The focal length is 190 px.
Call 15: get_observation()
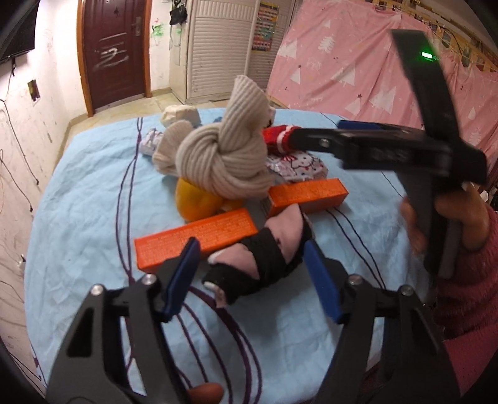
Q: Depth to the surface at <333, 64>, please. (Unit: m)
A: 1.163 meters
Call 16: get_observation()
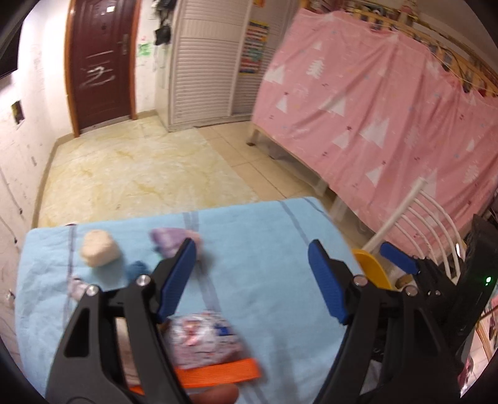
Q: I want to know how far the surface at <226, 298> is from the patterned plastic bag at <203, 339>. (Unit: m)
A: 0.068 meters
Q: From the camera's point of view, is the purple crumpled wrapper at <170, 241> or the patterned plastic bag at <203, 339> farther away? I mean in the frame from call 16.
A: the purple crumpled wrapper
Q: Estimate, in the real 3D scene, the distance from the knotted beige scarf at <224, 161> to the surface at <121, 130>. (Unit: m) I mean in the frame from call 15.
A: 0.218 meters
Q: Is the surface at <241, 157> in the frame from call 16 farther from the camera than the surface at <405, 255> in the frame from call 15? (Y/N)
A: Y
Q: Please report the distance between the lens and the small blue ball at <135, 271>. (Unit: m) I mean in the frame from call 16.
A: 0.175 meters
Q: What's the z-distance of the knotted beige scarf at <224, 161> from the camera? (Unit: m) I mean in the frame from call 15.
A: 0.142 meters
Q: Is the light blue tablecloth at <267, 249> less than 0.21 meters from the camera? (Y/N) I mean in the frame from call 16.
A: N
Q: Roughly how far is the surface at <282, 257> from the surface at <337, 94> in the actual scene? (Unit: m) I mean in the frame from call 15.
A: 1.550 meters
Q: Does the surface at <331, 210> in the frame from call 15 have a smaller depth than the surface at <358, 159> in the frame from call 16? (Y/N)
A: Y
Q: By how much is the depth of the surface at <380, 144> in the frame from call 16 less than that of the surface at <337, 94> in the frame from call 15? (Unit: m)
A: 0.232 meters
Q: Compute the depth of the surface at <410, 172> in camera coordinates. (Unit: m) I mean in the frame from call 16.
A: 0.923 meters
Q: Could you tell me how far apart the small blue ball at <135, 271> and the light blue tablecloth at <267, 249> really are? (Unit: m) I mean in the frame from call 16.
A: 0.181 meters
